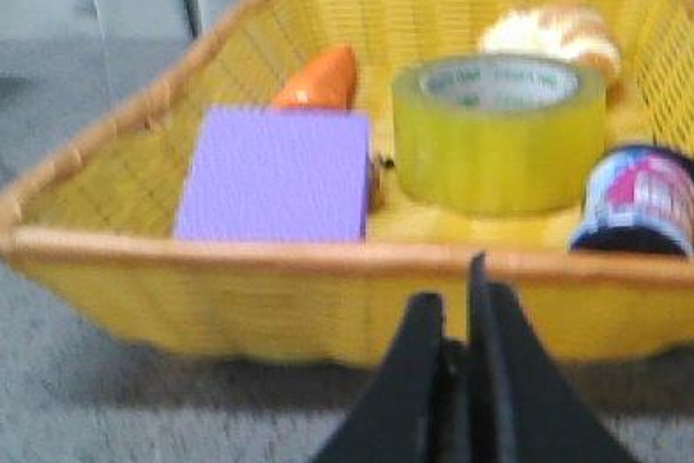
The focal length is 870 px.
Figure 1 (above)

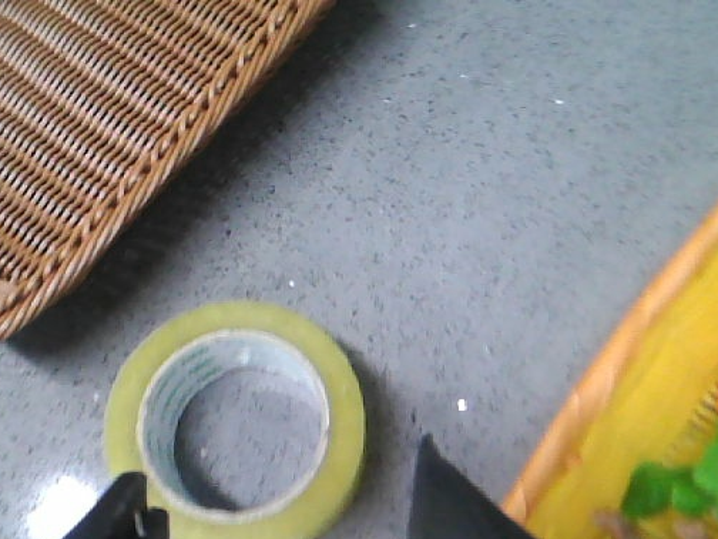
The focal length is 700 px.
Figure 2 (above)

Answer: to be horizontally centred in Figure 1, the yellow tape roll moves left.
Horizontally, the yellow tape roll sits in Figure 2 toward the left.
